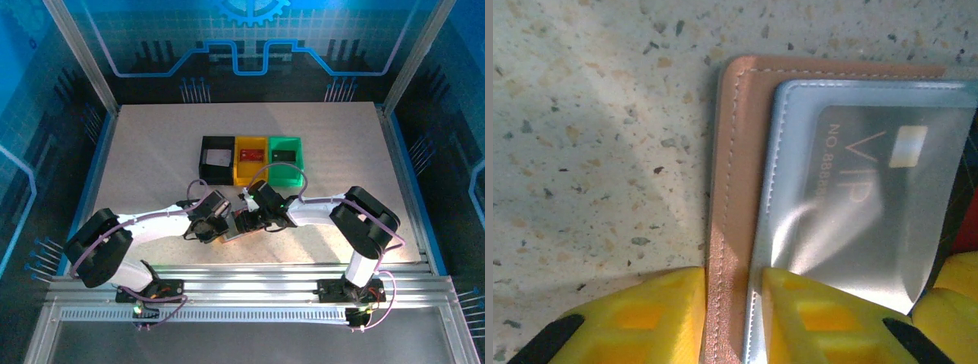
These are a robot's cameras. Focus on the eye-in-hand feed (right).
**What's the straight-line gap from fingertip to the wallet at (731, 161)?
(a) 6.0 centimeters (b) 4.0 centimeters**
(b)

